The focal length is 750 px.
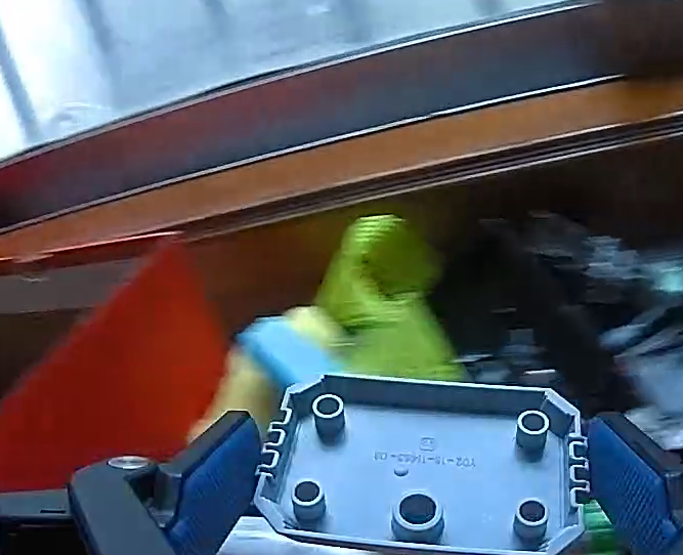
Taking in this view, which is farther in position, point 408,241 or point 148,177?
point 148,177

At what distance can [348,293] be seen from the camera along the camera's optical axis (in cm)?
40.0

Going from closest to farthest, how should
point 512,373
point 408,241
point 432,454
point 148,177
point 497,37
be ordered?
point 432,454, point 512,373, point 408,241, point 497,37, point 148,177

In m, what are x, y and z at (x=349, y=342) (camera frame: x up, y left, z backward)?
(-0.034, -0.004, -0.394)

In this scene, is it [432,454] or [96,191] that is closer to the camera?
[432,454]

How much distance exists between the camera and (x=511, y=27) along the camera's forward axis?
50.0cm

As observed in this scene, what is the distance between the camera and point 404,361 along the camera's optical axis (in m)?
0.320

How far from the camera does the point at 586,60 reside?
1.616ft

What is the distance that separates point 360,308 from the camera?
0.392 meters

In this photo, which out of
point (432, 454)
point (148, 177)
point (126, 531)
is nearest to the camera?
point (126, 531)

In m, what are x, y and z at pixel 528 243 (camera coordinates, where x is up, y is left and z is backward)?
(0.016, -0.091, -0.361)

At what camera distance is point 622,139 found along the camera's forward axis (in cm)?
39.2

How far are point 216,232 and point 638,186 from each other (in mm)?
251

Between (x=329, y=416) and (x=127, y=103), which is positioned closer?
(x=329, y=416)

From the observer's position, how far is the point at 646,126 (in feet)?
1.282

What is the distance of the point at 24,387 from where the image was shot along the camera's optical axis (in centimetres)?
28.9

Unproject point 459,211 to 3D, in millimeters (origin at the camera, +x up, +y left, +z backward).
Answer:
(37, -66, -425)

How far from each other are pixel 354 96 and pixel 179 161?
0.498 feet

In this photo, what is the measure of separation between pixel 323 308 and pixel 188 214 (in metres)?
0.120

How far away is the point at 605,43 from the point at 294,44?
0.280 meters

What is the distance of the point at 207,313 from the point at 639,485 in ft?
1.071

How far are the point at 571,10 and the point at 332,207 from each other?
0.221 m

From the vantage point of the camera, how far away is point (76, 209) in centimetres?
58.4
